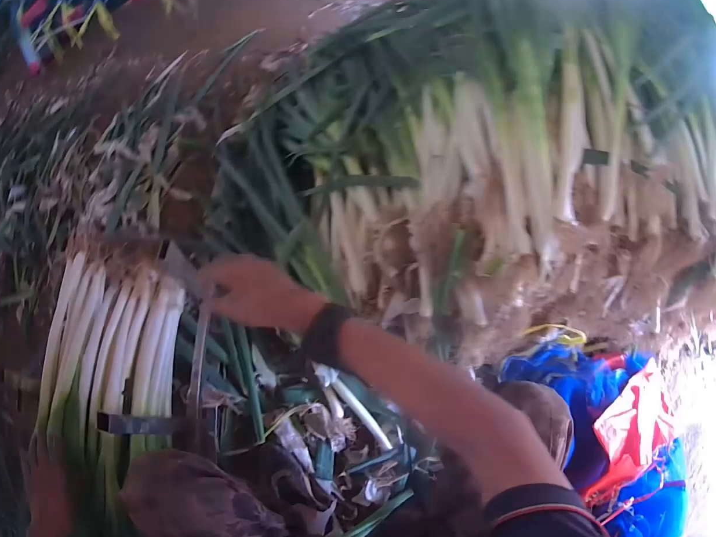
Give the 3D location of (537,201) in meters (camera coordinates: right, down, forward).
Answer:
(0.301, -0.117, 0.545)

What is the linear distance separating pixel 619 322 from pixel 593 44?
0.642m

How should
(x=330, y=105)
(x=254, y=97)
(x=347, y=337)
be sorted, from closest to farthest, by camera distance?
(x=347, y=337) → (x=330, y=105) → (x=254, y=97)

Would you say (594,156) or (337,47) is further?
(337,47)

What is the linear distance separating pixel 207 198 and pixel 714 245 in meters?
1.255

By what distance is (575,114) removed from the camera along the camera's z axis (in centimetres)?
52.8

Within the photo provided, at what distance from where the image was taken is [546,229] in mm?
528

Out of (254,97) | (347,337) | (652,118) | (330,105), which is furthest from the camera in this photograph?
(254,97)

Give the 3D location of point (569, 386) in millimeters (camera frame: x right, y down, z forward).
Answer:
(493, 291, 710)

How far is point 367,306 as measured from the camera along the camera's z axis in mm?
718

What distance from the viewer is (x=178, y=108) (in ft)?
3.467

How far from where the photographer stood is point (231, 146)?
0.989 metres

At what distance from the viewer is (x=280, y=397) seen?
0.783m

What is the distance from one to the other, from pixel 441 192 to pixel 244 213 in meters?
0.525

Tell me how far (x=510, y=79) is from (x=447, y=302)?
444 millimetres

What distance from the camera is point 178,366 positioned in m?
0.684

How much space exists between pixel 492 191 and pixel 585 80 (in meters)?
0.315

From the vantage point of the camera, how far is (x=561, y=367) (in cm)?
75.4

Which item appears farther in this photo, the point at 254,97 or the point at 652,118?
the point at 254,97

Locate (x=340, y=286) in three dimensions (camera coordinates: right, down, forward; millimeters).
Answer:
(-37, 36, 729)

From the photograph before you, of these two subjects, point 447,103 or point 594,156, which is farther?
point 447,103

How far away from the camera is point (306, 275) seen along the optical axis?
782 mm

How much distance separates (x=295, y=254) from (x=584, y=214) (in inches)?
23.97
